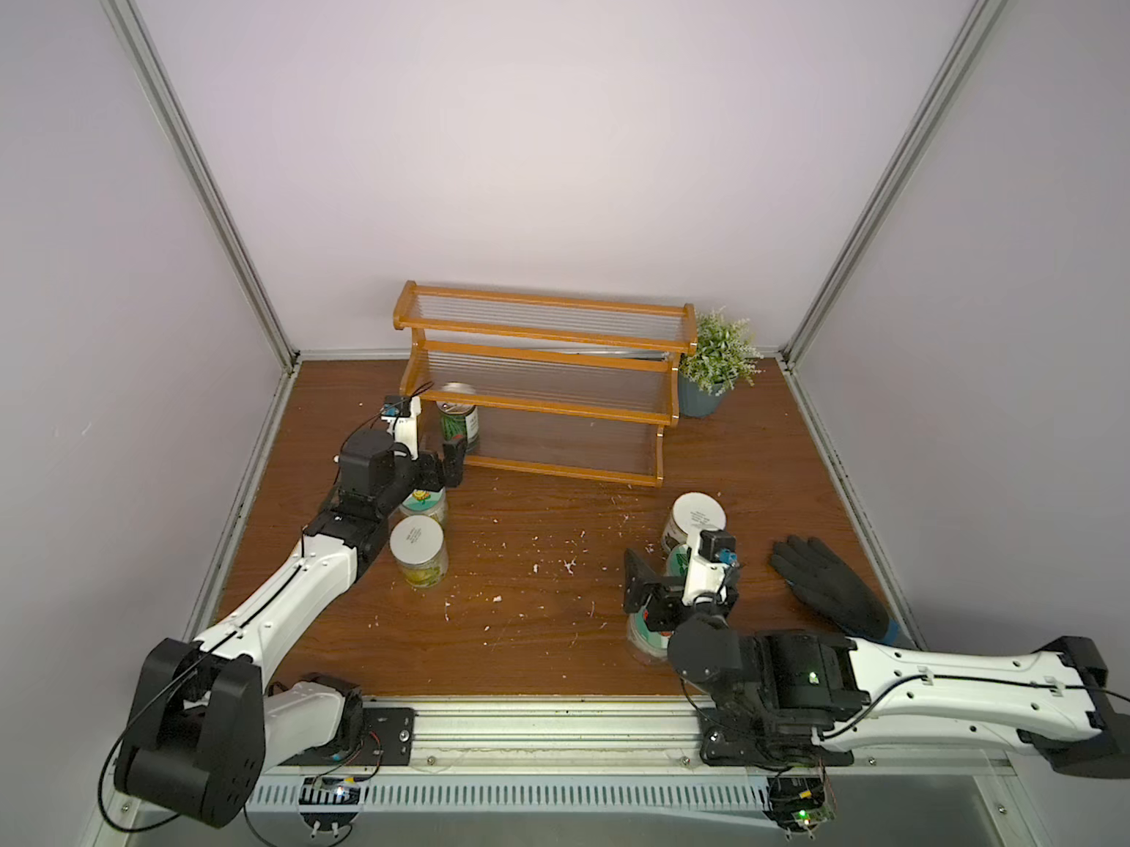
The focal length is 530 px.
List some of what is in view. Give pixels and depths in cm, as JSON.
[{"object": "small potted green plant", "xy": [725, 358], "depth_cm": 98.1}]
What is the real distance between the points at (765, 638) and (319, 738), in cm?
50.9
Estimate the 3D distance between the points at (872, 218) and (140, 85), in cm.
123.2
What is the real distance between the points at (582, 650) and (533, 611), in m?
0.095
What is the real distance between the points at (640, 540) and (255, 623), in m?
0.661
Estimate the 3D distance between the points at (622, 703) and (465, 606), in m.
0.277
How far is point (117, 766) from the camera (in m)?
0.415
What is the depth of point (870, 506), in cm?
102.3
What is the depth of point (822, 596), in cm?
86.4
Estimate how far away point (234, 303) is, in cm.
108.5
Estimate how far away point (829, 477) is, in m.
1.069
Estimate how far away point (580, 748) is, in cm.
74.5
